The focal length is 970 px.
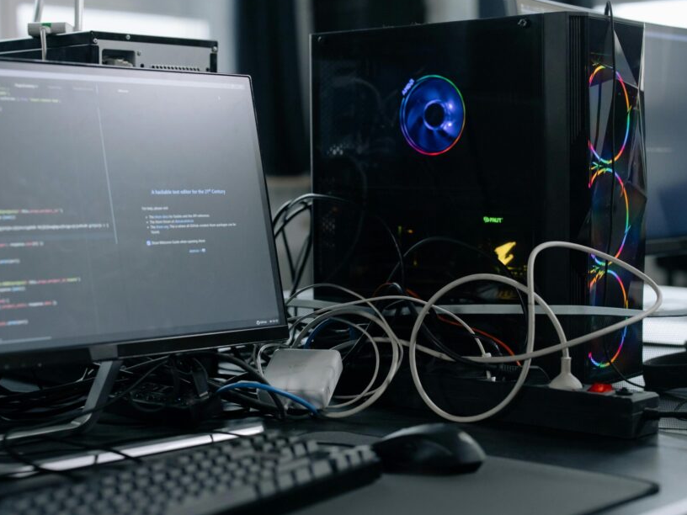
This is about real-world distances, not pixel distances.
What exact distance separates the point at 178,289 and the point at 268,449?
0.74ft

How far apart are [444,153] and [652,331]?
625 millimetres

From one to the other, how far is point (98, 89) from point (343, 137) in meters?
0.42

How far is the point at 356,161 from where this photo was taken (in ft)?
4.17

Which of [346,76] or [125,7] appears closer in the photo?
[346,76]

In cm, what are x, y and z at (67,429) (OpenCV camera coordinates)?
(-26, 16, 91)

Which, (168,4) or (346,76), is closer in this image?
(346,76)

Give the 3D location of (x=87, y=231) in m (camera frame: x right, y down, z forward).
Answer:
(-0.24, -0.02, 0.89)

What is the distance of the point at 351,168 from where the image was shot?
1.28m

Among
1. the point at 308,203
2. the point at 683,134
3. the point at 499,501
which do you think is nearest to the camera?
the point at 499,501

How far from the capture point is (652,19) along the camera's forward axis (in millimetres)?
3002

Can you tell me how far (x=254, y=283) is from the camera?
99cm

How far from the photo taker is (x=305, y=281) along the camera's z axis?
1.73m

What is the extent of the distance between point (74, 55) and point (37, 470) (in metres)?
0.61

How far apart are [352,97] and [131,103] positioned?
39cm

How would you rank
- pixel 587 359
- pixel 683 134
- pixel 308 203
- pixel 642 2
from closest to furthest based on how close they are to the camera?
pixel 587 359 < pixel 308 203 < pixel 683 134 < pixel 642 2

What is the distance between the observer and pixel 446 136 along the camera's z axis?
46.9 inches

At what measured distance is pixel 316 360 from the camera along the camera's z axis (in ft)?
3.50

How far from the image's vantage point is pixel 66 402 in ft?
3.38

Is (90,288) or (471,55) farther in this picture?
(471,55)

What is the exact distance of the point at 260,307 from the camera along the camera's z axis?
99cm

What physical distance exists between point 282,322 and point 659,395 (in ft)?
1.50

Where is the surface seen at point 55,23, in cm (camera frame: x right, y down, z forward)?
(-38, -31, 126)
